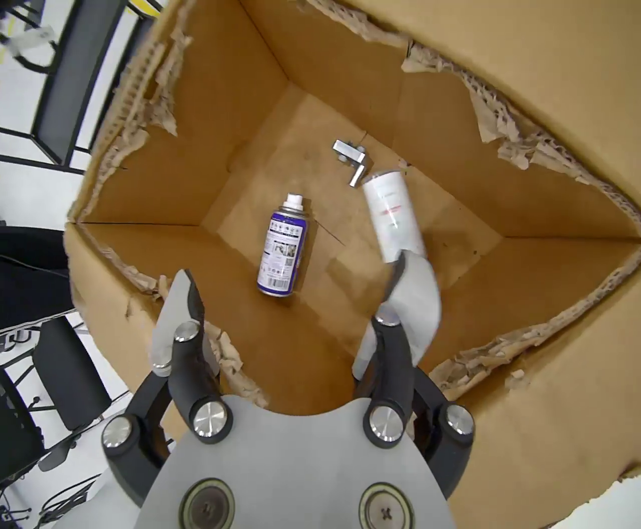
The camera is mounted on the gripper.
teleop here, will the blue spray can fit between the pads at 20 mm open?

No.

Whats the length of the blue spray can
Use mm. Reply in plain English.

Roughly 117 mm.

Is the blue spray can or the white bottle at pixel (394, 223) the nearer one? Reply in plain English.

The white bottle is closer to the camera.

